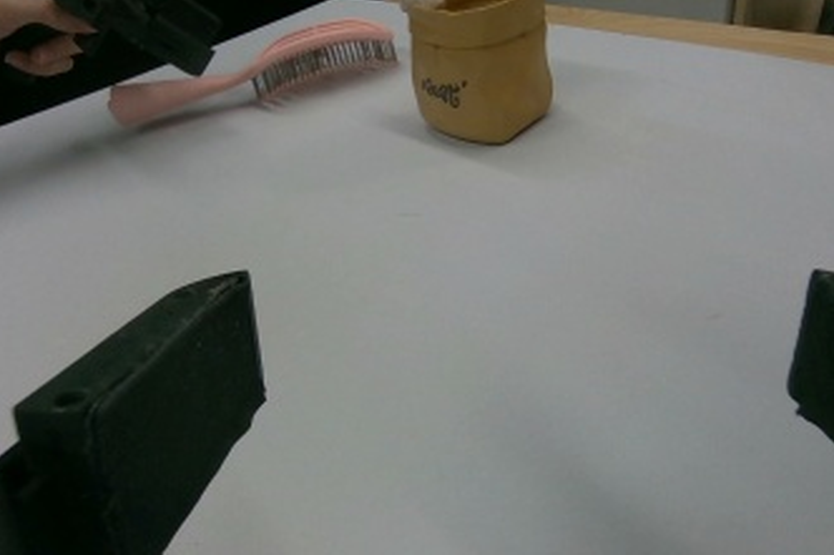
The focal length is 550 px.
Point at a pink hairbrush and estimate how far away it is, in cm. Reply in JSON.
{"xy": [347, 46], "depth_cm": 44.6}
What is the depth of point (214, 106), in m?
0.443
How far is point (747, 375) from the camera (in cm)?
17.4
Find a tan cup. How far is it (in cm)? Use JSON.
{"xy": [481, 61], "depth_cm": 28.3}
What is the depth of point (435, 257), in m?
0.247
